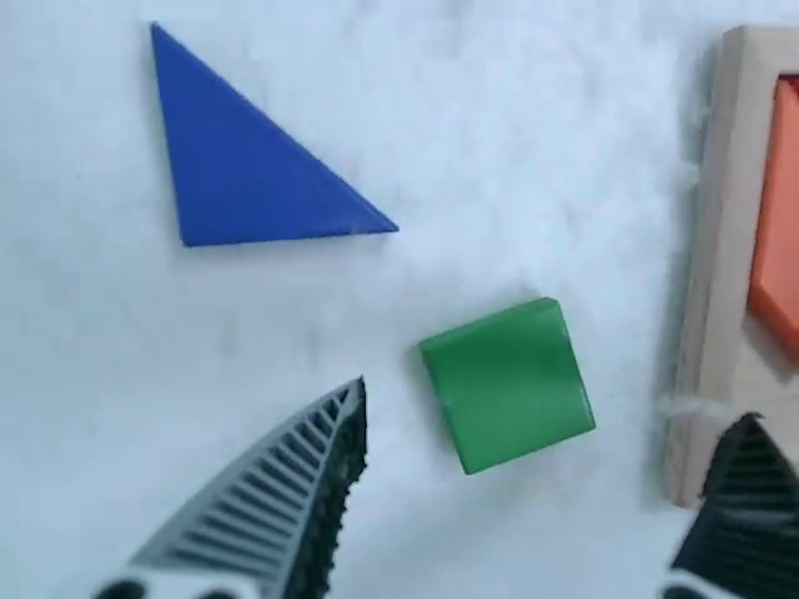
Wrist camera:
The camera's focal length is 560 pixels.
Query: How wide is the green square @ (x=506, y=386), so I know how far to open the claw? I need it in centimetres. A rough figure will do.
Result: ~4 cm
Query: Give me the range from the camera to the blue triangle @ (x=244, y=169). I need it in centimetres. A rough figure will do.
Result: ~13 cm
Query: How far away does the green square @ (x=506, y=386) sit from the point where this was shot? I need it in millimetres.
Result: ~140 mm
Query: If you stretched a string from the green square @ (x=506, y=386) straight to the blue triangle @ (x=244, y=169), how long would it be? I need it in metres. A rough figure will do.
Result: ~0.08 m
